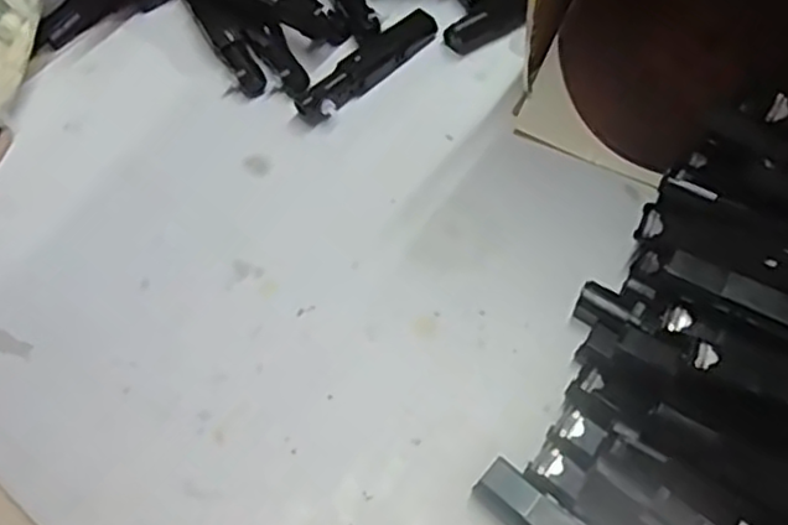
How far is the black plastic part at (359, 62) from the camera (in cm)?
53.6
